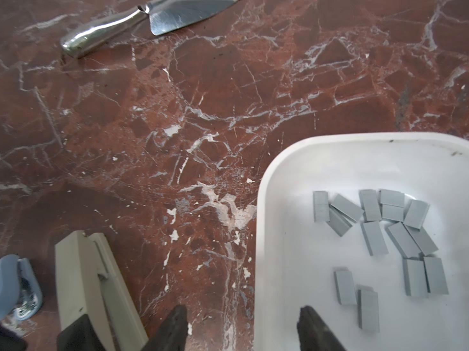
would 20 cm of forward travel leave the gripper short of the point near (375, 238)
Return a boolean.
false
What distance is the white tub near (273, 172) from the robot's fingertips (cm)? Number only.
9.3
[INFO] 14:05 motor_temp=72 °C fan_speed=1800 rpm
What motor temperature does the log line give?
72 °C
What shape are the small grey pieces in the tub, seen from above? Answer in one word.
Rectangular
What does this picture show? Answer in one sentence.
It shows a white tub holding small grey blocks on a reddish-brown marbled surface, with a few other objects nearby.
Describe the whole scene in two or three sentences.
A reddish-brown surface with pale marble-like veins fills the background, and a white tub with small grey pieces in it sits on the right. A shiny metal utensil lies at the top left, and a beige object and a blue-grey object are at the lower left. Dark gripper fingers show at the bottom edge.
